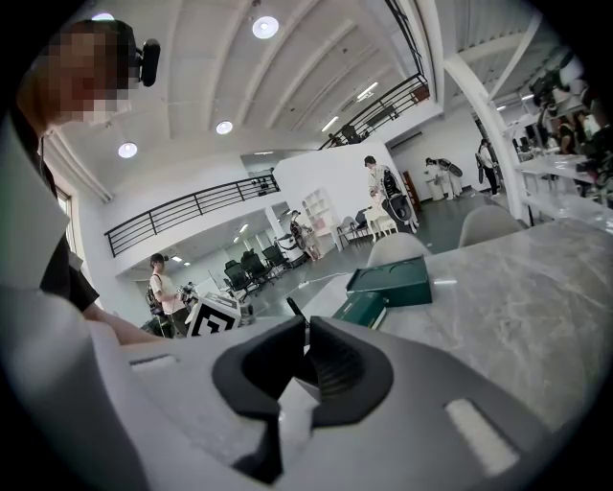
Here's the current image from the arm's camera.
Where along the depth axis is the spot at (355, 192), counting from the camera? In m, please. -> 3.619 m
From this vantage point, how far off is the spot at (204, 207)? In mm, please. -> 4100 mm
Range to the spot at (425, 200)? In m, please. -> 4.220 m
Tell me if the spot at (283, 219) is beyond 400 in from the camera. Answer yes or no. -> no
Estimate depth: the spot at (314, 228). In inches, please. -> 184.9 in
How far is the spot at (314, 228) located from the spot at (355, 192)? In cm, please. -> 174.3 cm
